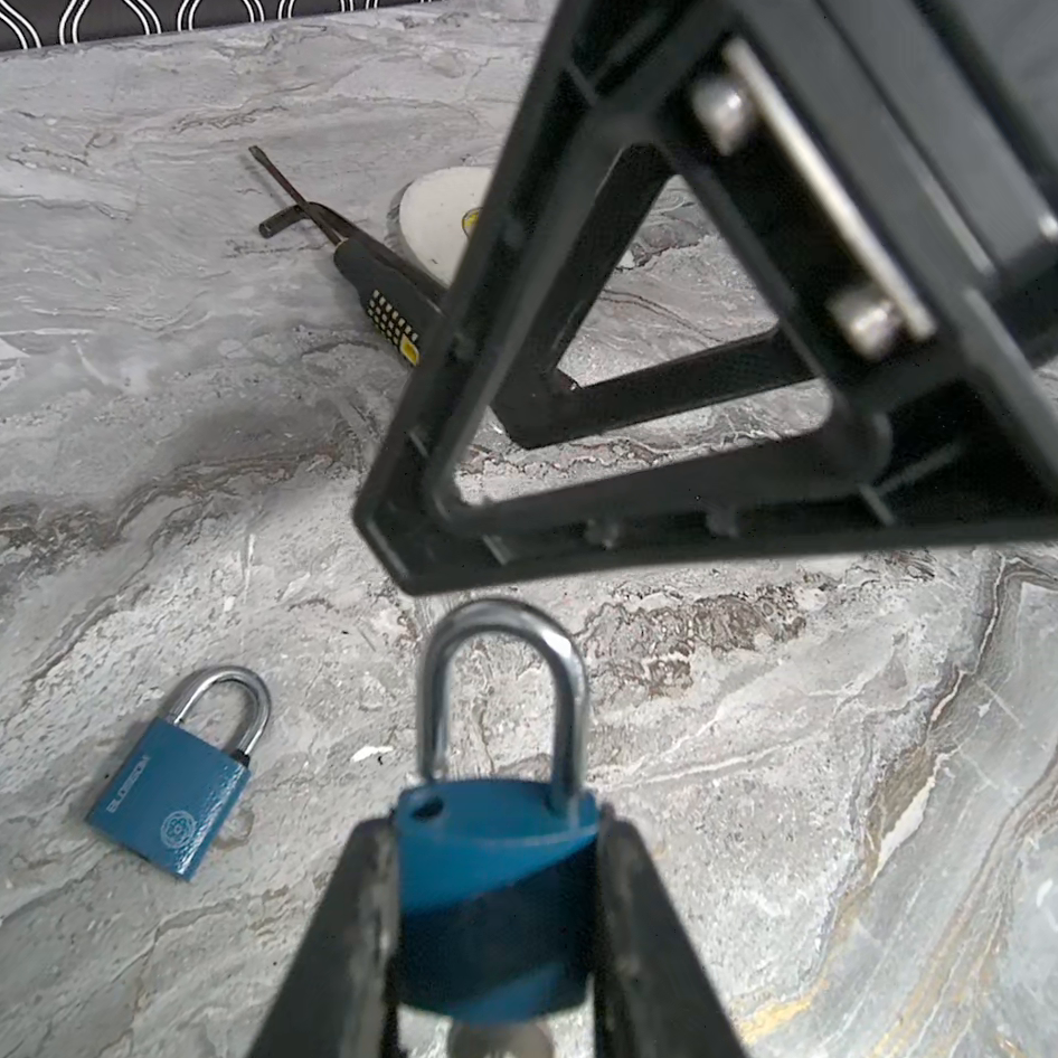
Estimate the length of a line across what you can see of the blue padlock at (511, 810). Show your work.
True size ~ 2.4 cm
Opposite edges: (395, 810), (598, 810)
Size in the image = 598 - 395 = 203 px
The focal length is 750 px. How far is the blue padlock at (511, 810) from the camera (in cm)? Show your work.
Depth = focal length * true size / size in the image = 750 * 2.4 / 203 = 8.9 cm
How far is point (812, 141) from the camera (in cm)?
6.1
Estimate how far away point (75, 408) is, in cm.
33.2
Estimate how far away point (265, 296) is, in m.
0.398
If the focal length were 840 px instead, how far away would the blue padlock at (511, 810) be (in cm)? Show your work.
Depth = focal length * true size / size in the image = 840 * 2.4 / 203 = 9.9 cm
